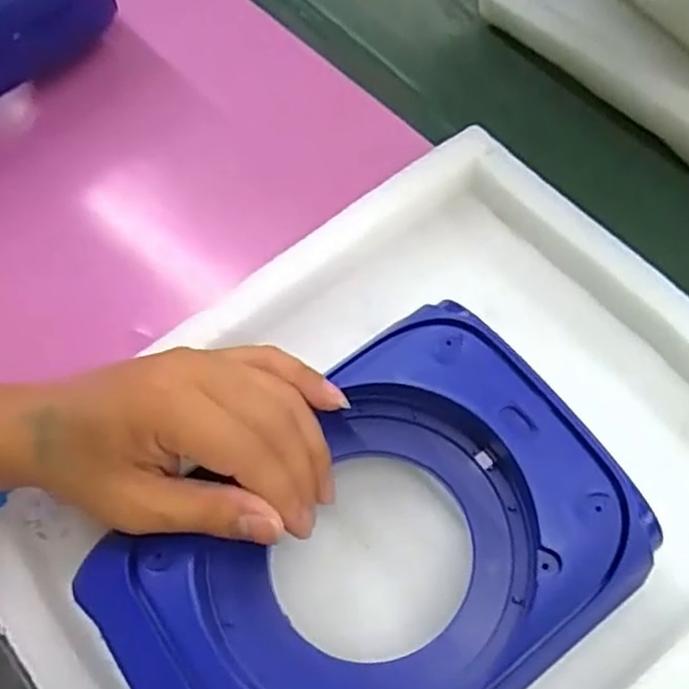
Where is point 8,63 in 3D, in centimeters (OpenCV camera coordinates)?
(-21.6, -18.1, 47.5)

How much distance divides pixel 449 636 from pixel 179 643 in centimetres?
11.5

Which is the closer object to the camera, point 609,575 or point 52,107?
point 609,575

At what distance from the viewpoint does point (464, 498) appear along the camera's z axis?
1.080 feet

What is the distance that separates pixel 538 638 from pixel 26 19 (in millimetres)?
464

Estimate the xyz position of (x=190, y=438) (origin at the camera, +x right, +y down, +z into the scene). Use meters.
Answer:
(-0.061, 0.038, 0.282)

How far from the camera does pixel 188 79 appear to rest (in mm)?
526

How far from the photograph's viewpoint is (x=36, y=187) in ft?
1.826

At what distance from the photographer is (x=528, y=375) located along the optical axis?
31.4 cm

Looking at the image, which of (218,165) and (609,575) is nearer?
(609,575)

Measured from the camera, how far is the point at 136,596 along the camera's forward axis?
0.300 metres

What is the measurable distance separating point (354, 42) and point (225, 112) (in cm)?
11.0

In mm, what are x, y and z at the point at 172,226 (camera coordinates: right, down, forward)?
(-139, -95, 585)

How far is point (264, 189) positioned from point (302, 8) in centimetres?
13.5

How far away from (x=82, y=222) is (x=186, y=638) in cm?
39.0

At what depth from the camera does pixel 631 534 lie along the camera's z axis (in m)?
0.295

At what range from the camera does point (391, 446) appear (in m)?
0.341

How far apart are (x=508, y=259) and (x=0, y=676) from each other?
0.411 metres

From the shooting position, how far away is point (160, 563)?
30.0 cm

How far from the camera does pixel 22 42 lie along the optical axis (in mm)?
470
